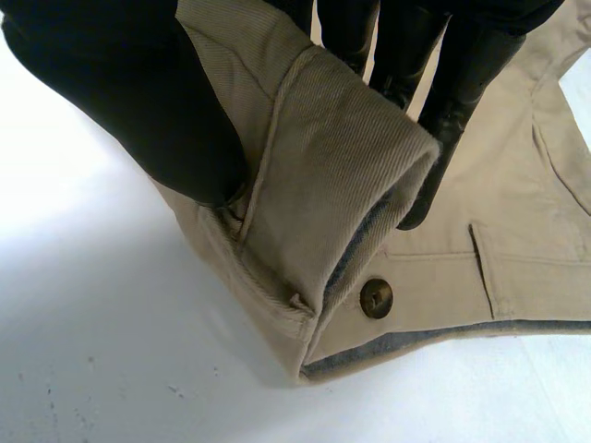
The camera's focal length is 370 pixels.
Question: I'd like the distance from the camera to point column 126, row 200. I need it in cm. Round it.
Answer: 16 centimeters.

Question: Does point column 514, row 398 lie farther from the camera than point column 395, row 423? Reply YES or NO.
Answer: YES.

Question: How far are point column 395, row 423 and point column 514, row 398 from each other, in cm? Round it.
Answer: 8 centimeters.

Question: How far into the scene is point column 461, row 424, counting from the camera, in cm? Round it.
Answer: 19 centimeters.

Question: farther from camera: point column 474, row 387 or point column 283, row 375?
Answer: Point column 474, row 387.

Question: Could you estimate how far point column 147, row 392 is from the camera, in cm? Round it.
Answer: 14 centimeters.

Question: Any idea how far point column 461, row 424 is from point column 283, row 375, in cm? Round it.
Answer: 10 centimeters.

